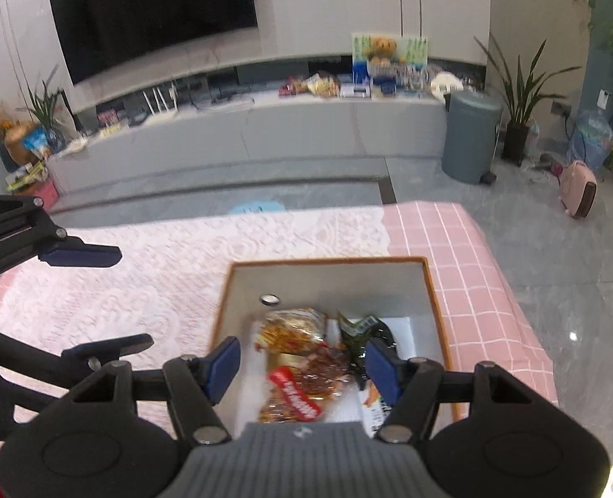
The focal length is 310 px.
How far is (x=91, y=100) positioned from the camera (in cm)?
153.3

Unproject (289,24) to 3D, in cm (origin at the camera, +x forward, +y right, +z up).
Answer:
(127.2, -8.0, 111.0)

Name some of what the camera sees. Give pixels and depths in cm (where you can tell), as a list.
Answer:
- orange-rimmed box (430, 298): 28.3 cm
- pink checked cloth (469, 259): 43.8 cm
- white lace runner (182, 263)

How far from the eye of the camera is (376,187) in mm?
1321

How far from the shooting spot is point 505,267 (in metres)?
0.94

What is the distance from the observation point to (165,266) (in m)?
0.49

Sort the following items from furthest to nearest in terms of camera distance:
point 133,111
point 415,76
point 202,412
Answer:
point 133,111, point 415,76, point 202,412

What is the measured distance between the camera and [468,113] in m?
1.09

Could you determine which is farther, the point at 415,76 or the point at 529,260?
the point at 415,76

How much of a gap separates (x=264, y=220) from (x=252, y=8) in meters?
1.24

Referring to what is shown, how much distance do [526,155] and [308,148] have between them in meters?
1.23

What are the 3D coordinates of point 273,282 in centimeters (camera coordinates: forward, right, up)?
(34.5, -3.6, -3.6)

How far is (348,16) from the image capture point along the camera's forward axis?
4.014 ft

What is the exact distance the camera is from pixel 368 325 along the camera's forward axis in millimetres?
348

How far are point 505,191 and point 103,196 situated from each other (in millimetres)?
2165

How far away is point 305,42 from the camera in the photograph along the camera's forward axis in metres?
1.34

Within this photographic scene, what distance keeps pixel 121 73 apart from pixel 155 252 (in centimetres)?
161.0

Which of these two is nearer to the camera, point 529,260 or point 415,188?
point 529,260
